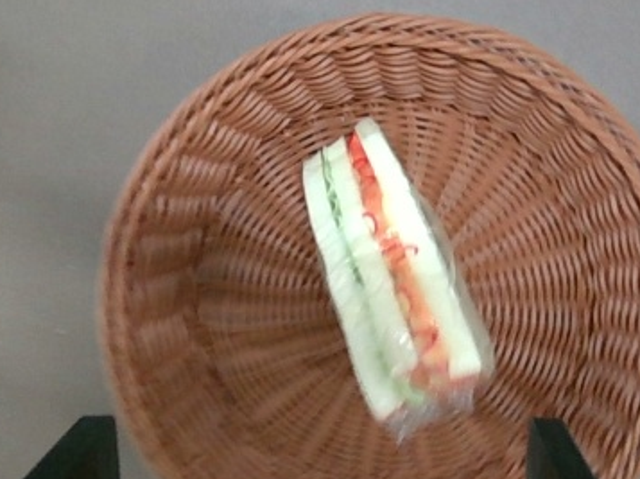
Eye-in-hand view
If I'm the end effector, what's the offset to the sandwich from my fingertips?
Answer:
right by 1.9 centimeters, then up by 0.5 centimeters, then forward by 13.3 centimeters
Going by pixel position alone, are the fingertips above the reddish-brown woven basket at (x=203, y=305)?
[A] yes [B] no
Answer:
B
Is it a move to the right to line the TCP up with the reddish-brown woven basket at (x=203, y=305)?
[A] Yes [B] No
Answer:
B
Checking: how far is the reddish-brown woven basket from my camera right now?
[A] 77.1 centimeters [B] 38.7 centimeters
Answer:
B
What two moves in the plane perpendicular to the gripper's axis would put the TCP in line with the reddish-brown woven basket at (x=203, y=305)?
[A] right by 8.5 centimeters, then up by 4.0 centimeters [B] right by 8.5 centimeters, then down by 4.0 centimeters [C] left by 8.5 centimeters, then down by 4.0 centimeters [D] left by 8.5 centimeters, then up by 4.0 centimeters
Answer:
C
